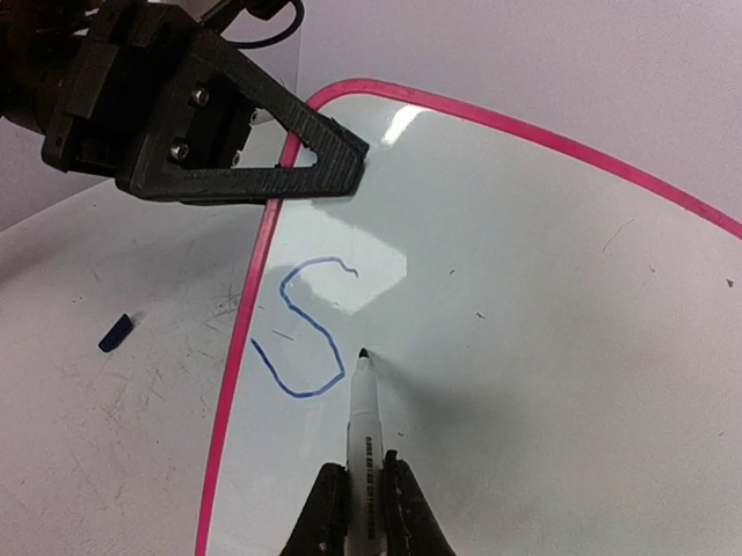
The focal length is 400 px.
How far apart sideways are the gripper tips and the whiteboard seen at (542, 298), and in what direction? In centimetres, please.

Right 6.1 cm

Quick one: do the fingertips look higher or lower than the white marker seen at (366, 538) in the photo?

Higher

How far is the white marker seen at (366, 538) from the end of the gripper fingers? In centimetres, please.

2.4 cm

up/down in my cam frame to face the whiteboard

Up

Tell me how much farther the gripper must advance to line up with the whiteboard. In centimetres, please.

5.3 cm

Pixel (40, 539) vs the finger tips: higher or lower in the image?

Lower

